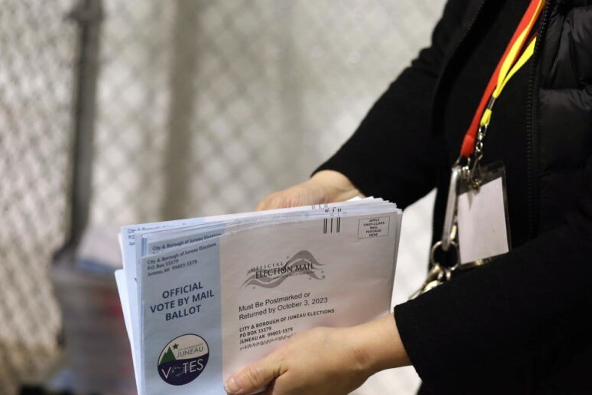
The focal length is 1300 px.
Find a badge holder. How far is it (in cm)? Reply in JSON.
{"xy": [483, 215], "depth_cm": 114.0}
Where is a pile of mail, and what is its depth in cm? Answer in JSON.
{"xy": [245, 289], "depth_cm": 109.7}
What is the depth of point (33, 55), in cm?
223.3
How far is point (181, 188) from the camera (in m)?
2.428
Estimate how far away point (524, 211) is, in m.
1.102
